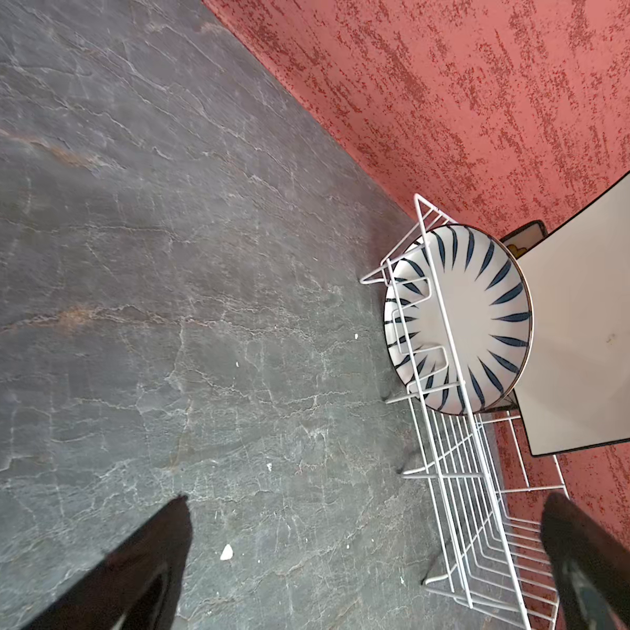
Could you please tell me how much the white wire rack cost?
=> Can't tell from the photo.
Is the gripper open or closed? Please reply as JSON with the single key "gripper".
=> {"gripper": "open"}
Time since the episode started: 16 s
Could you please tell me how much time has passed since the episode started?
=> 16 seconds
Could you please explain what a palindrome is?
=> A palindrome is a word or phrase that reads the same forwards and backwards, such as "level".
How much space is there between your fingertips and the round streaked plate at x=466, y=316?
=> 32.2 cm
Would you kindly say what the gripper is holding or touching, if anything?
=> The gripper doesn't appear to be holding or touching anything.
